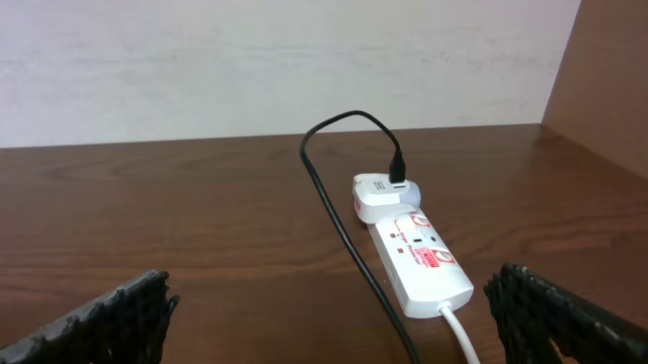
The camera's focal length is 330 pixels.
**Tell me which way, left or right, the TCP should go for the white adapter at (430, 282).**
right

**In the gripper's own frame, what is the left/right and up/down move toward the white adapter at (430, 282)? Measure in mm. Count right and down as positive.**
94, 127

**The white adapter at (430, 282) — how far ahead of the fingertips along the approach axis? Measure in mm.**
150

